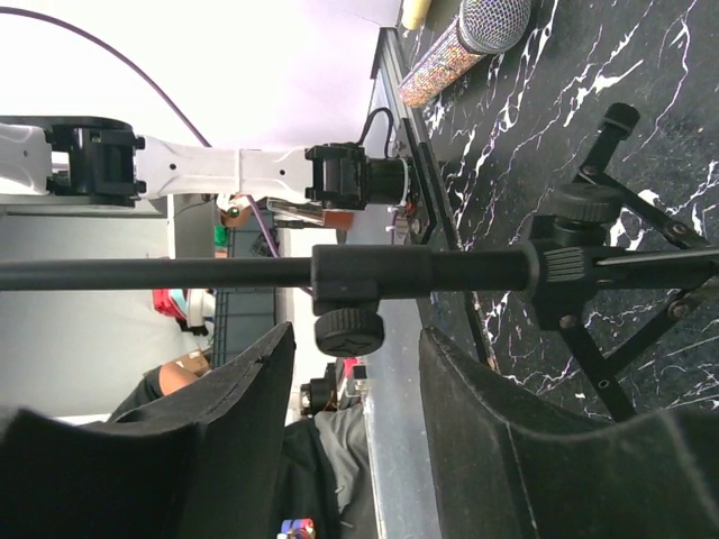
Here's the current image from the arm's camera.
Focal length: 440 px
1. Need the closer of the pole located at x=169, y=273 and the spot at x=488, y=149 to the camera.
The pole located at x=169, y=273, I think.
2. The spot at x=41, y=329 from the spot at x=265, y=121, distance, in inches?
Around 98.6 inches, point to point.
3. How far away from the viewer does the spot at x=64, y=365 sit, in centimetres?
Approximately 253.4 centimetres.
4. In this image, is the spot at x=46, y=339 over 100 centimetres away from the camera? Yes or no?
yes
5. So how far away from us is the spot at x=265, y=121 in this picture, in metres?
Around 0.862 metres.
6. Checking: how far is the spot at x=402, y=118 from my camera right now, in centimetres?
62.8 centimetres from the camera.
